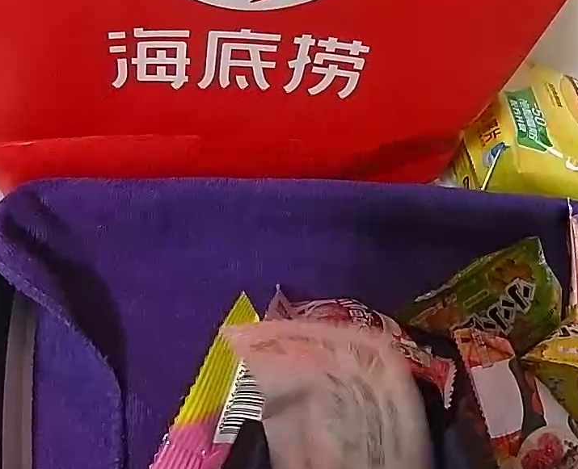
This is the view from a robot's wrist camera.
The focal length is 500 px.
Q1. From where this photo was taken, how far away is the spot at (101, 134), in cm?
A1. 20 cm

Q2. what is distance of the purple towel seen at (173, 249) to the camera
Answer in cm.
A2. 21 cm

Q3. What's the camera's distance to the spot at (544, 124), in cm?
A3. 26 cm

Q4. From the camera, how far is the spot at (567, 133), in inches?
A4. 10 in

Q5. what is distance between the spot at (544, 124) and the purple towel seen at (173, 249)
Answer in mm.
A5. 216 mm

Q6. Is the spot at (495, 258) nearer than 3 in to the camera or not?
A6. No

